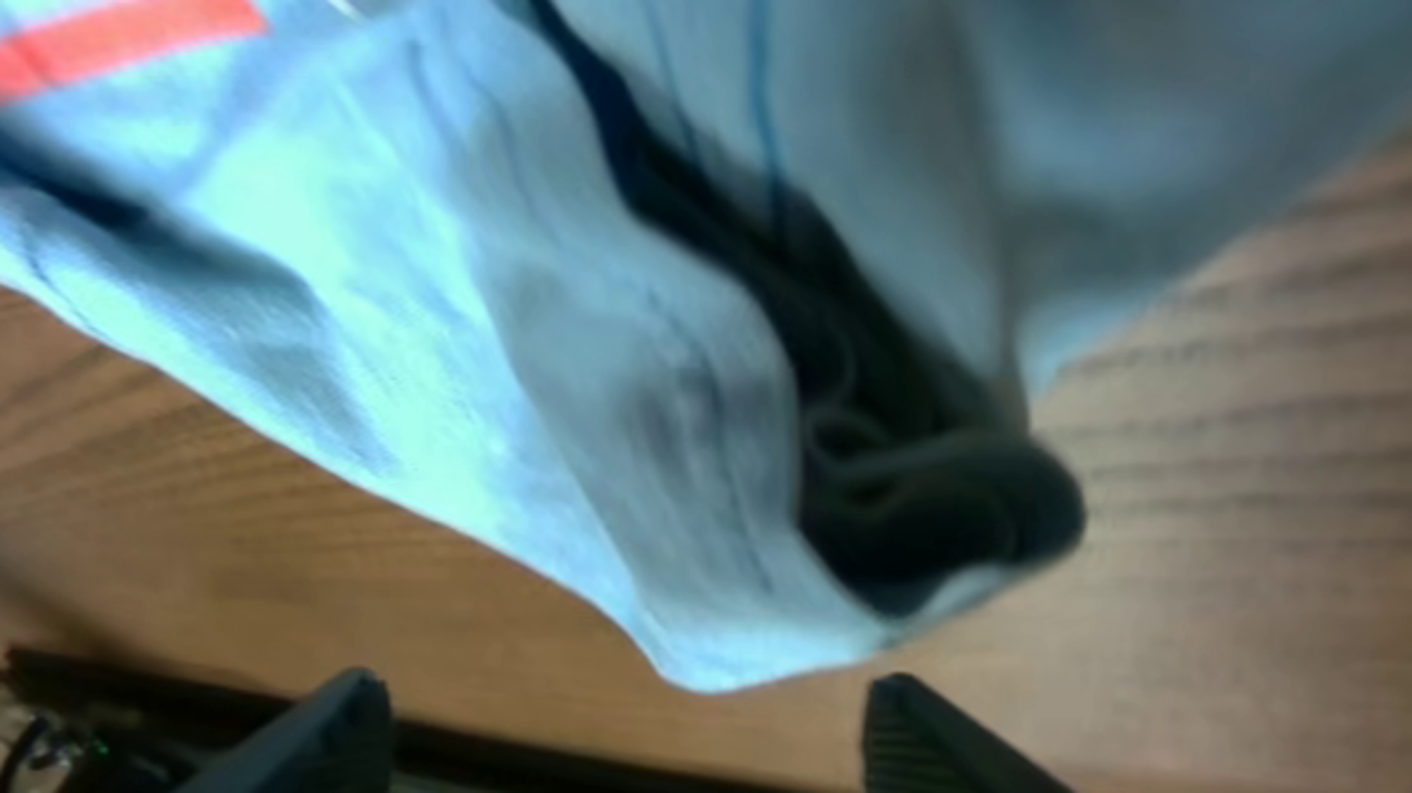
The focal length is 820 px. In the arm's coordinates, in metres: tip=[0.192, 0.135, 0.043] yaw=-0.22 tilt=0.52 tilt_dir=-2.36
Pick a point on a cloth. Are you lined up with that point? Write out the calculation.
Cloth: pixel (154, 154)
Spot straight below the gripper: (725, 396)
Offset right in the picture ≈ -0.087 m
Offset up in the picture ≈ 0.029 m
Picture right, in the arm's axes = (cos(yaw), sin(yaw)) = (cos(-0.22), sin(-0.22)) = (0.976, -0.218)
Picture up, in the arm's axes = (-sin(yaw), cos(yaw)) = (0.218, 0.976)
Move = offset right × picture right + offset up × picture up = -0.087 × (0.976, -0.218) + 0.029 × (0.218, 0.976) = (-0.079, 0.047) m
Goal = tip + move = (0.192, 0.135) + (-0.079, 0.047) = (0.113, 0.182) m
Distance to move = √((-0.079)² + 0.047²) = 0.092 m
Lined up (within 0.02 m)? 0.092 ≥ 0.02, so no
